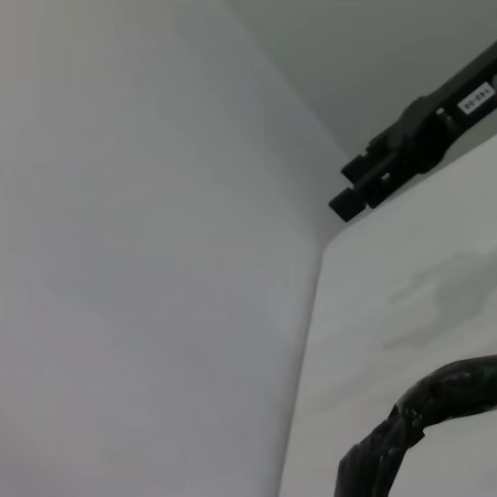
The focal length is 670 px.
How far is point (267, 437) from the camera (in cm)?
54.2
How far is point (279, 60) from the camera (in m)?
0.88
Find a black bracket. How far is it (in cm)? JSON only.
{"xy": [423, 131], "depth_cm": 47.8}
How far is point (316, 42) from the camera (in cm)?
85.5
